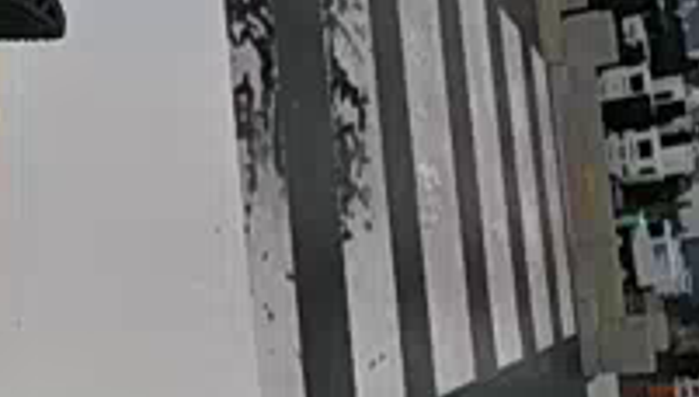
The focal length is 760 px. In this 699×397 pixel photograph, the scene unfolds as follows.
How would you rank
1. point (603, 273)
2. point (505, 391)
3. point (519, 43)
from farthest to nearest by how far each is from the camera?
1. point (603, 273)
2. point (519, 43)
3. point (505, 391)

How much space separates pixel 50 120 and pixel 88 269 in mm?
85

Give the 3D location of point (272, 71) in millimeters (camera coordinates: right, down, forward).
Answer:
(-221, -362, 2193)

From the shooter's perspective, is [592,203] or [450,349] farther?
[592,203]

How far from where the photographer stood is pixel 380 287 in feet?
8.767

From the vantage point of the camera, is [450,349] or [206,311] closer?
[206,311]

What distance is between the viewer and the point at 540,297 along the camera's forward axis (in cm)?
499.3

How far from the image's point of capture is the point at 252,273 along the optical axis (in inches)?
76.40

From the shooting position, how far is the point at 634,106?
343.02 inches

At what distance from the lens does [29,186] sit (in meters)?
0.395

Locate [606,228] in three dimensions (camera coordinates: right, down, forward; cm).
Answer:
(247.4, 29.1, 729.0)

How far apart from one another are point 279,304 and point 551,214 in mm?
4038

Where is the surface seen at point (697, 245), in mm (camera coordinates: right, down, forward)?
(6062, 829, 13180)

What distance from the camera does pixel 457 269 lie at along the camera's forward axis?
136.83 inches

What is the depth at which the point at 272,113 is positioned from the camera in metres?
2.157

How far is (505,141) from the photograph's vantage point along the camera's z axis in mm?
4661

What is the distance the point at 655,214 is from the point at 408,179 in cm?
664.2

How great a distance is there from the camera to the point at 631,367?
612.2 centimetres

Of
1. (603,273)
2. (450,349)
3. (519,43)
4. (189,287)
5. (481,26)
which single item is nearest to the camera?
(189,287)

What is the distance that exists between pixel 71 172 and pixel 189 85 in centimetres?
13.9

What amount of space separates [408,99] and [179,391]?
9.140ft

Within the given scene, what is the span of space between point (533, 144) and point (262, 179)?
3772 mm

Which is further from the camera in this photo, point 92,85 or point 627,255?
point 627,255
